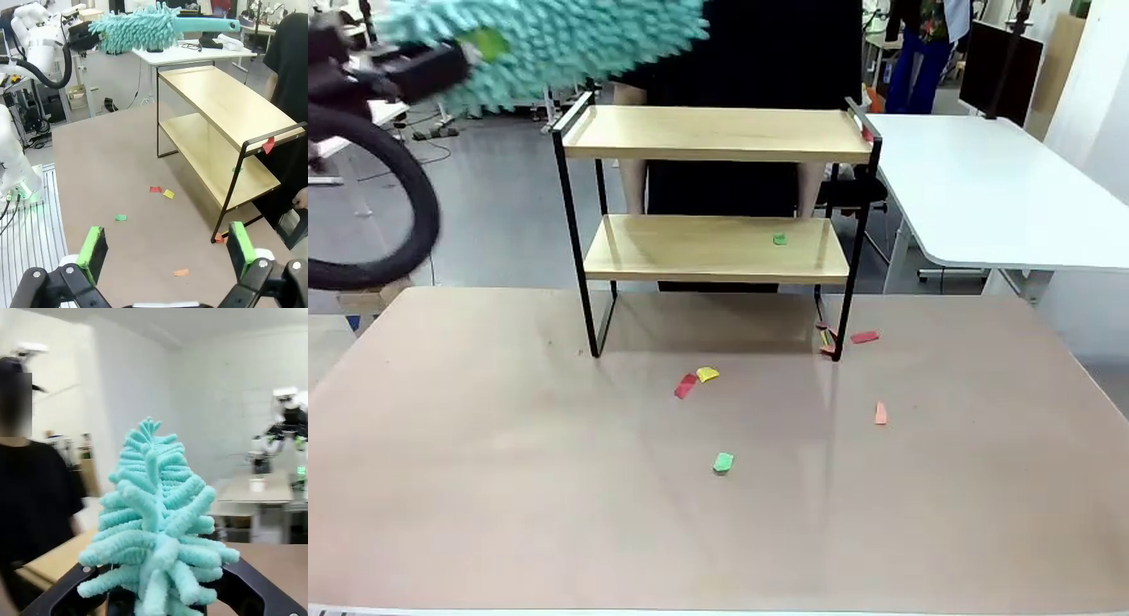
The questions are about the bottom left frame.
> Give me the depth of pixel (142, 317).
2.51 meters
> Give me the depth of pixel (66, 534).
0.70 meters
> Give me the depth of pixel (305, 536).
1.85 meters
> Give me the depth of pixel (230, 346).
3.01 meters
